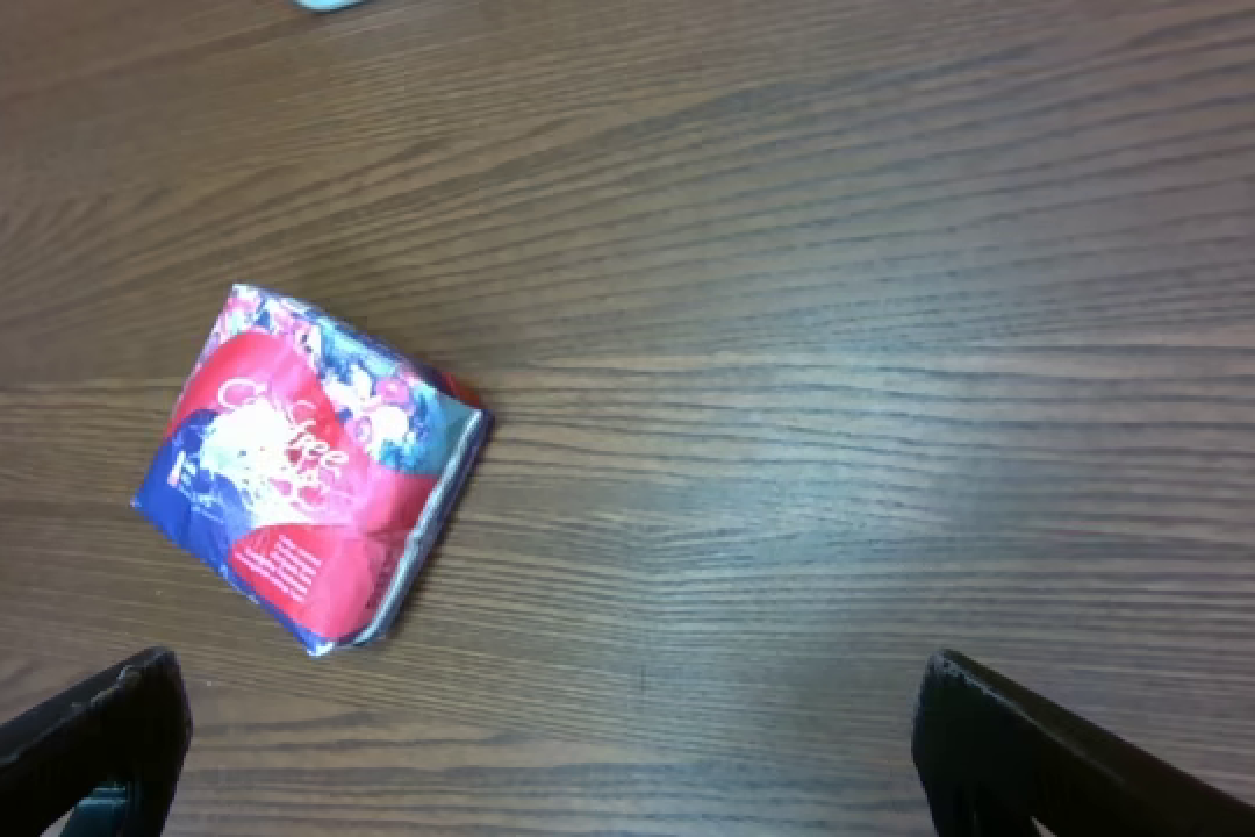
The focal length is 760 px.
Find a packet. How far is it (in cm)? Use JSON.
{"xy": [312, 463], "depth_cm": 30.9}
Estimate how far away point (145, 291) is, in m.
0.447
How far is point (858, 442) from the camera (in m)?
0.294
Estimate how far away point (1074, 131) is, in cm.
28.4
